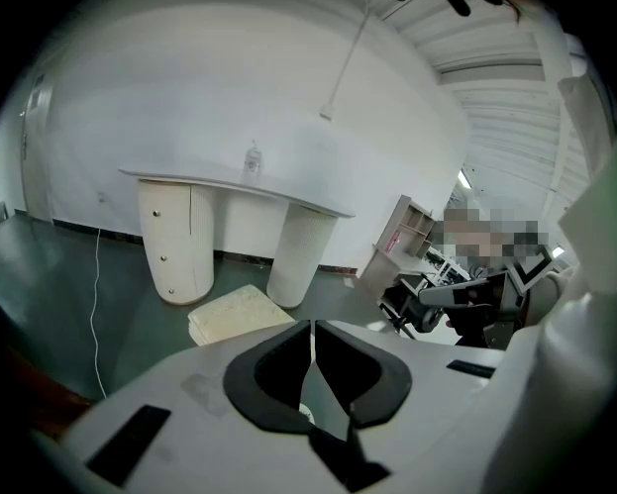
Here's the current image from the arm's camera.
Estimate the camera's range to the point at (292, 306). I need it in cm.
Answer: 101.5 cm.
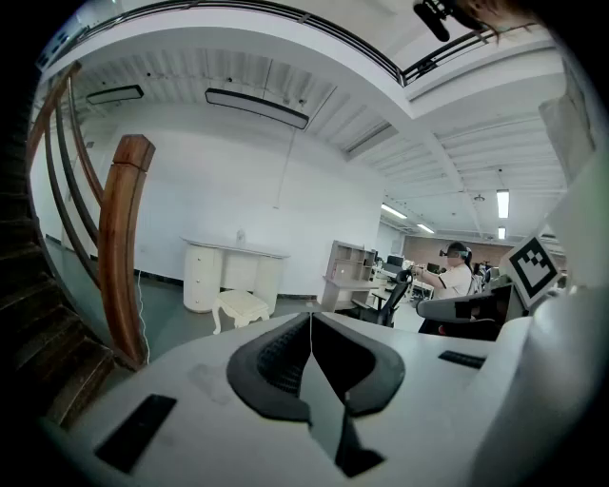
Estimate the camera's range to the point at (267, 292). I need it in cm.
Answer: 150.3 cm.
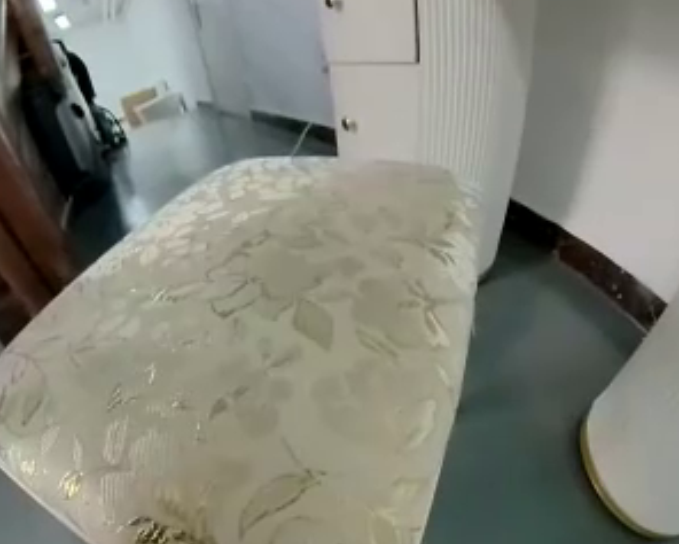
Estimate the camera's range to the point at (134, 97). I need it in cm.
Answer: 461.7 cm.
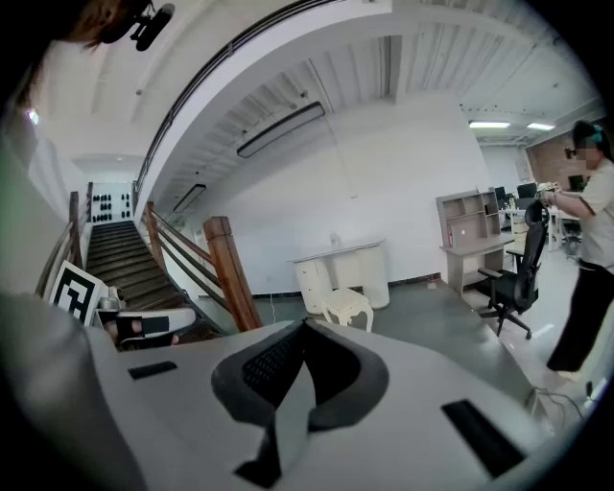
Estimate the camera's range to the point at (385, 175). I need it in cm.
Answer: 158.7 cm.
